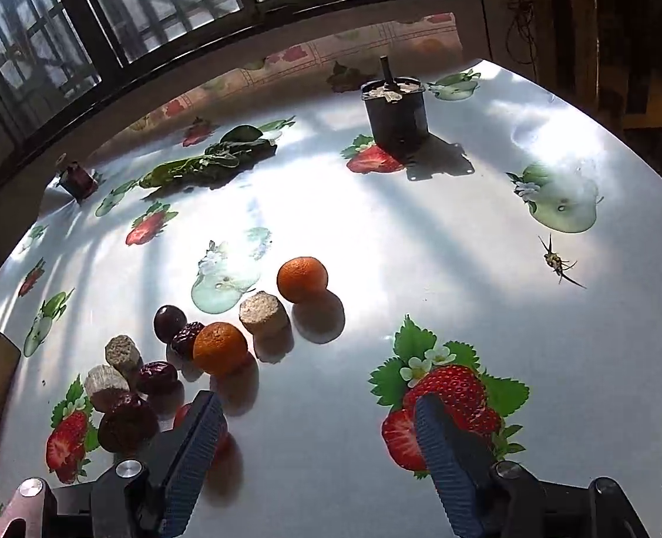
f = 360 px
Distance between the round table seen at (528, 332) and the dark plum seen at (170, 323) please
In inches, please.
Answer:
Around 8.8 inches.
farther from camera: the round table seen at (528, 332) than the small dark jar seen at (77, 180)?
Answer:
no
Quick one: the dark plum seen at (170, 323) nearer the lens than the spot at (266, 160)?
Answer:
yes
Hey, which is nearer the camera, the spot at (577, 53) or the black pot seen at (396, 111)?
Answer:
That would be the black pot seen at (396, 111).
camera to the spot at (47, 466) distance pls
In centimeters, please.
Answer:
About 18.2 centimeters from the camera.
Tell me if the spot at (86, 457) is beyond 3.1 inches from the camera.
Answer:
yes
